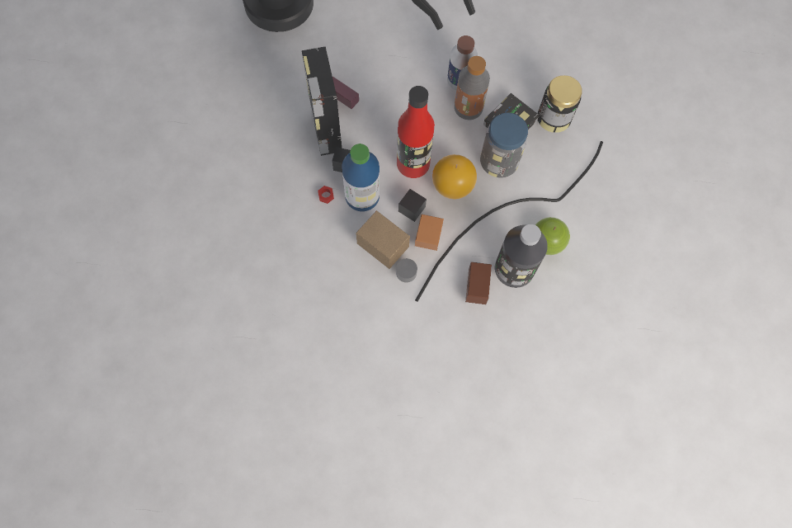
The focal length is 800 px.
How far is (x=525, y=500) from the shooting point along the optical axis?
1.244m

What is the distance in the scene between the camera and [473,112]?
1.445 meters

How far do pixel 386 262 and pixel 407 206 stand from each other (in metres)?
0.105

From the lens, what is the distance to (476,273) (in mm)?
1329

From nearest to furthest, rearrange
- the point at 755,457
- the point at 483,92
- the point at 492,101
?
the point at 755,457 → the point at 483,92 → the point at 492,101

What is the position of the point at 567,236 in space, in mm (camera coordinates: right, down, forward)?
(287, -46, 1340)

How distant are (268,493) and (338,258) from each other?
40.2 cm

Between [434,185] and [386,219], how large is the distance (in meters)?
0.112

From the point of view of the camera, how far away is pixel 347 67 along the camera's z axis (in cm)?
150.3

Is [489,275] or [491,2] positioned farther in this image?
[491,2]

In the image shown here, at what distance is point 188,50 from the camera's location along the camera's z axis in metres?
1.510

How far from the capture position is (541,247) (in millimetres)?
1247

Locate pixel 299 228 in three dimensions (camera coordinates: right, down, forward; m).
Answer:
(-0.169, -0.061, 1.391)

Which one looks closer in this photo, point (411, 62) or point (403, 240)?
point (403, 240)

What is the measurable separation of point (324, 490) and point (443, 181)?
21.28 inches

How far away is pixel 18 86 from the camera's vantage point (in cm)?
147.9

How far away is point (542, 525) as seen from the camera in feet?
4.041
